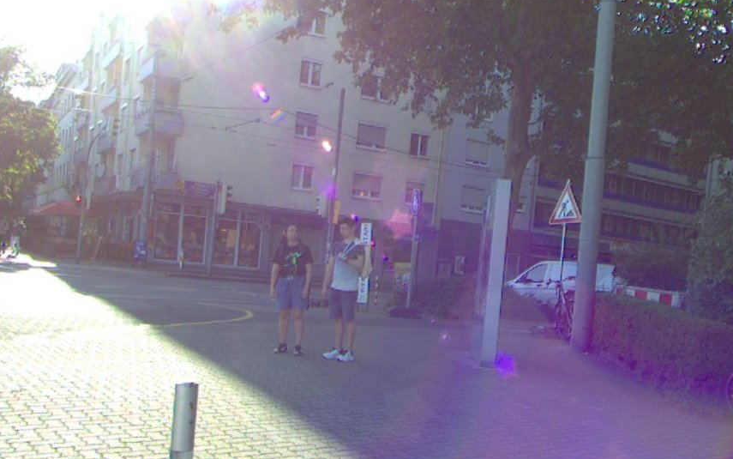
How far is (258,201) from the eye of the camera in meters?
45.9

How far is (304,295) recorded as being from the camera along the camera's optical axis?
10.7 meters

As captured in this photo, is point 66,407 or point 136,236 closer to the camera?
point 66,407

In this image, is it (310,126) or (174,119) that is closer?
(174,119)

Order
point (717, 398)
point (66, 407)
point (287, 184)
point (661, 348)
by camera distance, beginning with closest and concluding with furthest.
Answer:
point (66, 407), point (717, 398), point (661, 348), point (287, 184)

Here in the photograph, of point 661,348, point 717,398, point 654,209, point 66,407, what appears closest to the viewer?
point 66,407

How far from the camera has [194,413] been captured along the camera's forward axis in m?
6.84

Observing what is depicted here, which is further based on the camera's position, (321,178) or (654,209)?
(654,209)

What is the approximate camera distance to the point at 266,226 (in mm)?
45969

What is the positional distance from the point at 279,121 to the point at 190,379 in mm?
38787

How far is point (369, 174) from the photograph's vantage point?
48.8m

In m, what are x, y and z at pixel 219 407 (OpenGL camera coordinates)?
(-1.24, -1.45, -7.14)

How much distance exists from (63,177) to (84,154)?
13.9 m

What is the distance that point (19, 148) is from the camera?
1661 inches

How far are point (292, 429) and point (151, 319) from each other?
787cm

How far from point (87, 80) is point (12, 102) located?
25315 millimetres

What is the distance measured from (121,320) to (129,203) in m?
37.2

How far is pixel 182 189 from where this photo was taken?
140ft

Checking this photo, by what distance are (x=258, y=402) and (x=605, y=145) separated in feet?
27.8

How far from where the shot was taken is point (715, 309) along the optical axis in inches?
399

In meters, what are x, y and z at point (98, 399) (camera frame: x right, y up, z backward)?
(-2.24, -1.38, -7.13)

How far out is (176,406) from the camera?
280 inches

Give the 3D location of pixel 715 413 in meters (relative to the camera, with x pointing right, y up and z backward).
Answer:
(3.62, -1.82, -8.46)
